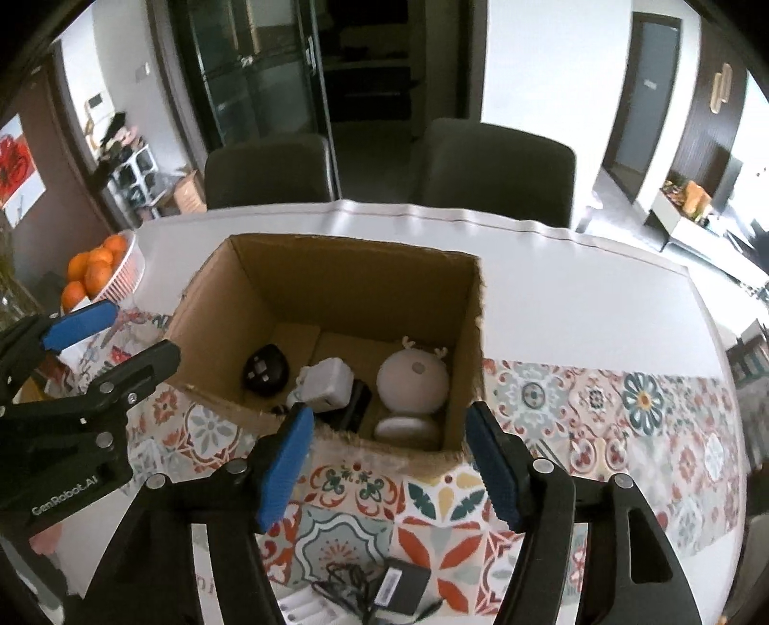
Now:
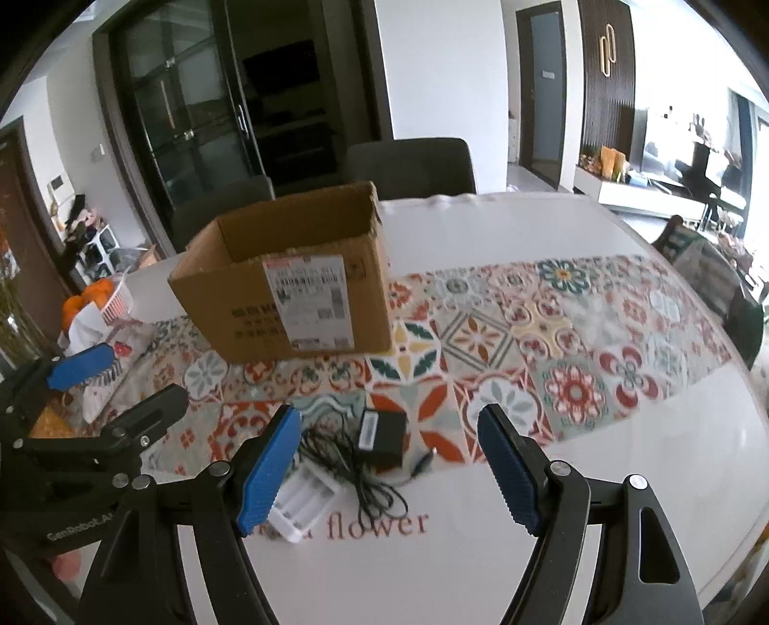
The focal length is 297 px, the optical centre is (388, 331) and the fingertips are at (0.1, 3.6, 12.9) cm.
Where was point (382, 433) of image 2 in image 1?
[400, 588]
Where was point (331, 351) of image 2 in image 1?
[364, 455]
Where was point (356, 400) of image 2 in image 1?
[381, 531]
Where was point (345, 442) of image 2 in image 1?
[361, 585]
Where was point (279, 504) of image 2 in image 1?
[287, 607]
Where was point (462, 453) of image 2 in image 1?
[469, 605]
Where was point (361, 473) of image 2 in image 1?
[372, 614]
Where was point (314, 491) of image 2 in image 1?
[321, 607]
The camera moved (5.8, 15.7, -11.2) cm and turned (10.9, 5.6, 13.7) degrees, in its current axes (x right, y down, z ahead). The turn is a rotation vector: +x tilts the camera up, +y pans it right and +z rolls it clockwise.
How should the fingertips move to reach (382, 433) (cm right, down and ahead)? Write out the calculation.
Match in image 1: (400, 588)
Lens distortion: too large to triangulate
Estimated depth ≈ 24.9 cm
Right of the camera ≈ -0.5 cm
Down from the camera ≈ 8.9 cm
From the fingertips = (right, down, depth) − fingertips = (-0.5, 8.9, 24.9) − (0.1, 3.6, 12.9) = (-0.6, 5.3, 12.0) cm
Between the fingers? no
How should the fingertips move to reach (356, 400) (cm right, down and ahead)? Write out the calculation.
Match in image 1: (381, 531)
Lens distortion: too large to triangulate
Estimated depth ≈ 30.9 cm
Right of the camera ≈ -3.4 cm
Down from the camera ≈ 7.4 cm
From the fingertips = (right, down, depth) − fingertips = (-3.4, 7.4, 30.9) − (0.1, 3.6, 12.9) = (-3.5, 3.8, 18.0) cm
Between the fingers? no
